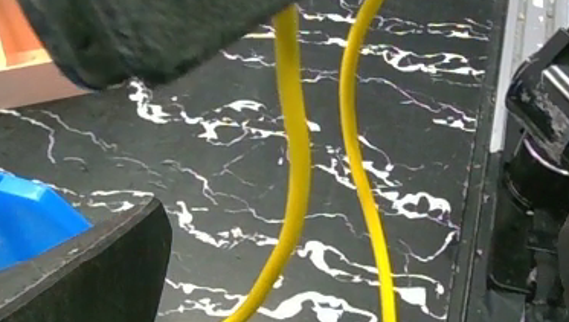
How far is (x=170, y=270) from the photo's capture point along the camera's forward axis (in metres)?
0.47

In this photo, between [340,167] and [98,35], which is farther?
[340,167]

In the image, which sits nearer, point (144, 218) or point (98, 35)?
point (98, 35)

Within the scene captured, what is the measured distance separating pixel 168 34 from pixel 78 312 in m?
0.07

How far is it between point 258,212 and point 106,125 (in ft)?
0.48

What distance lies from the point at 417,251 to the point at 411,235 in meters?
0.01

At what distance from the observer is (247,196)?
1.666 feet

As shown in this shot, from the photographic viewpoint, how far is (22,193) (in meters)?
0.37

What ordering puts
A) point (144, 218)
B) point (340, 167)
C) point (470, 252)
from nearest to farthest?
point (144, 218), point (470, 252), point (340, 167)

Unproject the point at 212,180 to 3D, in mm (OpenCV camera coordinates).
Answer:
(-52, 15, 517)

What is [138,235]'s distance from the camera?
138 mm

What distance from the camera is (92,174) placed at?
51.8cm

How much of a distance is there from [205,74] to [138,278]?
1.503ft

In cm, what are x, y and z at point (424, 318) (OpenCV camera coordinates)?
(9.8, 10.8, 44.8)

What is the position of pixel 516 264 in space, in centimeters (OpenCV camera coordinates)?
(16.9, 7.5, 46.3)

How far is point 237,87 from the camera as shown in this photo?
575 mm

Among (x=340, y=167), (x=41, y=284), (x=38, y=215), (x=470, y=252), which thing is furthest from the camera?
(x=340, y=167)

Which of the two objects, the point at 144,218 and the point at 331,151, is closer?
the point at 144,218

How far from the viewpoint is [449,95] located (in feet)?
1.88

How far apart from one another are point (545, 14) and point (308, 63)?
0.26 meters

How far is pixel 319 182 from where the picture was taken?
0.52 metres

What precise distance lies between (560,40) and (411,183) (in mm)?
167

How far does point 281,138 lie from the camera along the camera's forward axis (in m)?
0.54
